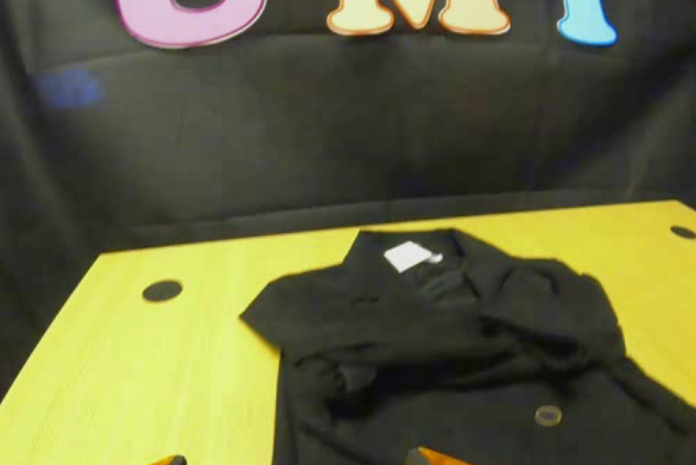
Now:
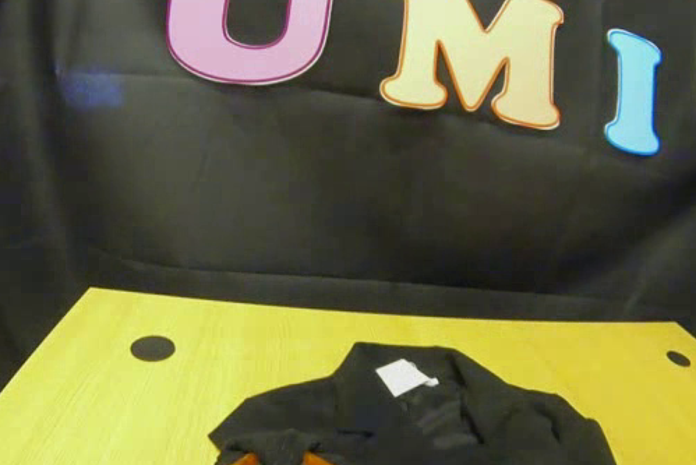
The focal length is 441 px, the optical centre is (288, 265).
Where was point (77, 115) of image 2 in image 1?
[55, 106]
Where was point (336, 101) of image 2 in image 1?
[292, 42]
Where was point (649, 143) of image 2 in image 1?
[605, 33]
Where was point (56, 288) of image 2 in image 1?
[69, 265]
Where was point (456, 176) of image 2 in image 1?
[422, 92]
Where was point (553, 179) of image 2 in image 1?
[518, 78]
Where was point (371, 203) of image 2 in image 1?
[347, 130]
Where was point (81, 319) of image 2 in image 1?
[94, 282]
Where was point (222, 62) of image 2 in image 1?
[177, 29]
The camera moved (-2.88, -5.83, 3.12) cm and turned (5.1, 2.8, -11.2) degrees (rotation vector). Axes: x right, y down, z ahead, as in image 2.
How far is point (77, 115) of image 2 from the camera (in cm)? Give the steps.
Match in image 1: (55, 106)
Lens distortion: too large to triangulate
Depth ≈ 66.4 cm
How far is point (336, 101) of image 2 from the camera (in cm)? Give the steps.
Match in image 1: (292, 42)
Lens distortion: too large to triangulate
Depth ≈ 64.4 cm
